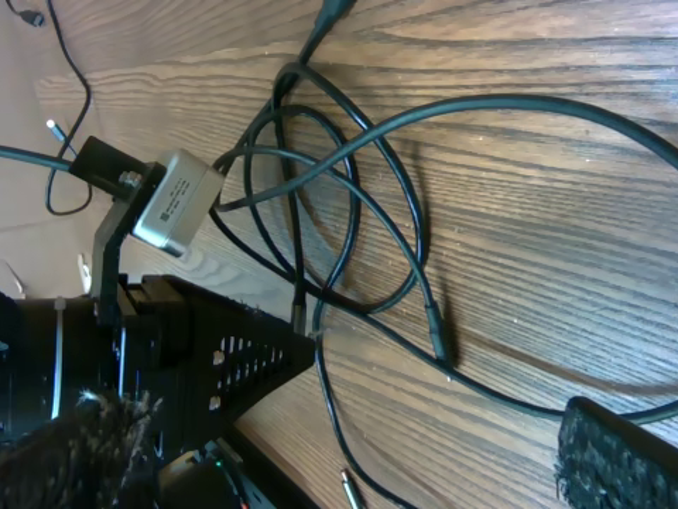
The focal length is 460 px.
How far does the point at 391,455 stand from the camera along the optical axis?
28.8cm

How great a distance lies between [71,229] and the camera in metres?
0.84

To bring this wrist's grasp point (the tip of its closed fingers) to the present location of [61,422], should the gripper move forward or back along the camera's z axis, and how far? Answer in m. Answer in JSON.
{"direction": "back", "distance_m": 0.018}

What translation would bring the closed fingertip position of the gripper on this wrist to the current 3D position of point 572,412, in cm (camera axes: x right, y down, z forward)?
(4.7, -0.1, 0.1)

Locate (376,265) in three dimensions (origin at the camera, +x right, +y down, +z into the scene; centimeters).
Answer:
(2.0, 0.6, 24.5)

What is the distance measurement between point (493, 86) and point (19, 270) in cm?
88.2

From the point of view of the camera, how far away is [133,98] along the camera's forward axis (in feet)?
1.43

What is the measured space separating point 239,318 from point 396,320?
0.09 m

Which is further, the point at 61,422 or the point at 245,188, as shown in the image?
the point at 245,188

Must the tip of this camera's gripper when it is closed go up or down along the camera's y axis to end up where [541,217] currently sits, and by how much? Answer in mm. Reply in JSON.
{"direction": "up", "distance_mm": 48}

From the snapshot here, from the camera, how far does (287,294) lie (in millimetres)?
326

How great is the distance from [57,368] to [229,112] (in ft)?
0.64

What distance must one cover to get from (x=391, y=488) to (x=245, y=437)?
0.22m

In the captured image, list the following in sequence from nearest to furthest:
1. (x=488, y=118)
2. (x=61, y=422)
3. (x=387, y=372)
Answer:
(x=61, y=422) < (x=488, y=118) < (x=387, y=372)

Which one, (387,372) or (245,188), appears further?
(245,188)

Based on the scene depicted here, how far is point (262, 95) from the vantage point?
27.7cm

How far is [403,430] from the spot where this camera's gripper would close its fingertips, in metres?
0.19

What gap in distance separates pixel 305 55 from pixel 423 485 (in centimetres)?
25.2

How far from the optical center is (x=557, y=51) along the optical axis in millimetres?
147

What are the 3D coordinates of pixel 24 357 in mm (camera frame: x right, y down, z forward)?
(-117, 38, 173)

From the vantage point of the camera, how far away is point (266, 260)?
0.33m

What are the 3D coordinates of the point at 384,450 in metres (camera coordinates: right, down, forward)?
(0.029, 0.125, 0.292)

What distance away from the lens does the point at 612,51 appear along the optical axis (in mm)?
135

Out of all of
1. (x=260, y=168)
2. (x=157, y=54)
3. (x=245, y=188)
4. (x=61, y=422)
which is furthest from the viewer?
(x=157, y=54)

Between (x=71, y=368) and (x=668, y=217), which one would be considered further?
(x=71, y=368)

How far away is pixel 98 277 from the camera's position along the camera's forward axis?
0.619 feet
